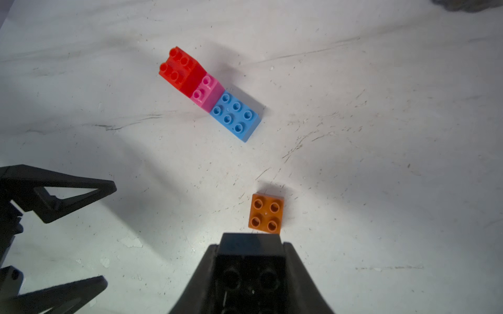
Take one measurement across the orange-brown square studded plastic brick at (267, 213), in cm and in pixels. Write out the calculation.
Actual span ~ 3.2 cm
Edge pixels: (250, 211), (282, 215)
Span in the image = sqrt((282 - 250)**2 + (215 - 211)**2) = 32 px
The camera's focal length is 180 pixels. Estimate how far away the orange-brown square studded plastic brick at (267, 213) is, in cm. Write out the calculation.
Depth = focal length * actual span / span in the image = 180 * 3.2 / 32 = 18.0 cm
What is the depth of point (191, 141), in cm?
22.4
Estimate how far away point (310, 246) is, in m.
0.179
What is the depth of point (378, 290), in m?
0.161
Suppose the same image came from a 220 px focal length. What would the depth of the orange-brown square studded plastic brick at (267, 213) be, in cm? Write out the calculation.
Depth = focal length * actual span / span in the image = 220 * 3.2 / 32 = 22.0 cm
